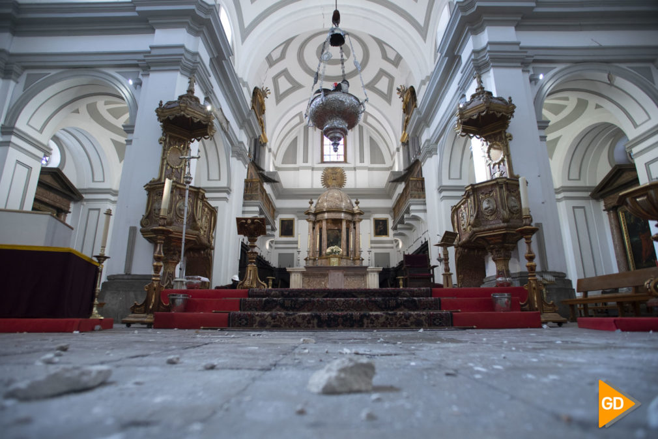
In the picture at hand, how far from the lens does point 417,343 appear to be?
1.97m

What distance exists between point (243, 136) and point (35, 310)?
8747 millimetres

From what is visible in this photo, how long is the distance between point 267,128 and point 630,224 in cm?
1338

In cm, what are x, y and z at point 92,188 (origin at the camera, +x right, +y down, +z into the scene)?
(-738, -97, 1085)

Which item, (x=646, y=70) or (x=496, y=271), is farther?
(x=646, y=70)

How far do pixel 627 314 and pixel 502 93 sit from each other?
170 inches

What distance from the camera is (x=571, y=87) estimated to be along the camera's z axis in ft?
24.0

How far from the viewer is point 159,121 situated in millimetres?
6180

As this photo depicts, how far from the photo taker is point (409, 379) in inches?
37.9

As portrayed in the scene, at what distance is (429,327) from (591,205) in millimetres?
9525

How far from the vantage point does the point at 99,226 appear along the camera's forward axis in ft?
34.5

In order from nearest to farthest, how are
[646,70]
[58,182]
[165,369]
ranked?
1. [165,369]
2. [646,70]
3. [58,182]

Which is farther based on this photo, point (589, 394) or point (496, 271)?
point (496, 271)

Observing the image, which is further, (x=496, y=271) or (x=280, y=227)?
(x=280, y=227)

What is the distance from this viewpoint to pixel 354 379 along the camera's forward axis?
85 cm

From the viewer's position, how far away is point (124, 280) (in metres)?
5.84

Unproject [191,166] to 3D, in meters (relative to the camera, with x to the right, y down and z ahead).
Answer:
(-2.98, -1.14, 7.52)

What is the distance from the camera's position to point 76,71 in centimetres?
734

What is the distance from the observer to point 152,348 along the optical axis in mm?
1664

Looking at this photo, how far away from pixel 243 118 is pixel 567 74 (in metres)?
8.34

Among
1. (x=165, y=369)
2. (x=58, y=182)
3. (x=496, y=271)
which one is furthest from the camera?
(x=58, y=182)

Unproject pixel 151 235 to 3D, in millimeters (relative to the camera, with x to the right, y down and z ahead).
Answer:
(-2903, 256, 5691)

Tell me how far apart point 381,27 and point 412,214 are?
21.2 feet
